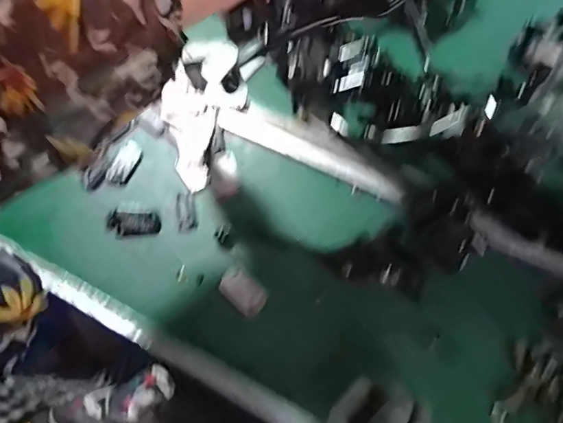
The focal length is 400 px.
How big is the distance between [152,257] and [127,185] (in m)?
0.099

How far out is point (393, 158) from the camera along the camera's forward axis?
18.39 inches

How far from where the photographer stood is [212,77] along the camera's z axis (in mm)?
528

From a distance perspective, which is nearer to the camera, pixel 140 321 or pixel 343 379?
pixel 343 379

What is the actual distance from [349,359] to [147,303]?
21.6cm

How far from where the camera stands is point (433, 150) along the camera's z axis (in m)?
0.446

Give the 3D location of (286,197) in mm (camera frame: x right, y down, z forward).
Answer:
(6, -16, 466)

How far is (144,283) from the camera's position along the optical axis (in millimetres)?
438

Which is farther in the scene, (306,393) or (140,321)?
(140,321)

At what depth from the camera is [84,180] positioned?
47.9 centimetres

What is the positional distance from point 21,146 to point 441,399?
16.03 inches

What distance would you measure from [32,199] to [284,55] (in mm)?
352

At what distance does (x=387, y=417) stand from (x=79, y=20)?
1.200ft

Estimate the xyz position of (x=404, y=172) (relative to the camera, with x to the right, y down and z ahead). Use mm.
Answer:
(141, -44, 459)

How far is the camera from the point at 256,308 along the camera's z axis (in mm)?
415

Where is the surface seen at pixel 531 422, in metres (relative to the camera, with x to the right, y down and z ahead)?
(0.227, 0.192, 0.364)

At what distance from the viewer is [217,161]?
1.583ft

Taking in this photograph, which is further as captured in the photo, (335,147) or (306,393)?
(335,147)

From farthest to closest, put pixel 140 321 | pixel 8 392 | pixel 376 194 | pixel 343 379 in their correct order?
pixel 376 194, pixel 140 321, pixel 343 379, pixel 8 392

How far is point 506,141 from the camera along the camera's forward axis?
40.9 centimetres

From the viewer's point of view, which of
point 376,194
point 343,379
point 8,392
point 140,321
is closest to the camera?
point 8,392

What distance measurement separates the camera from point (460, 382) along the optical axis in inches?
15.28

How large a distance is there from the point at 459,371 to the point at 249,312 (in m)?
0.217
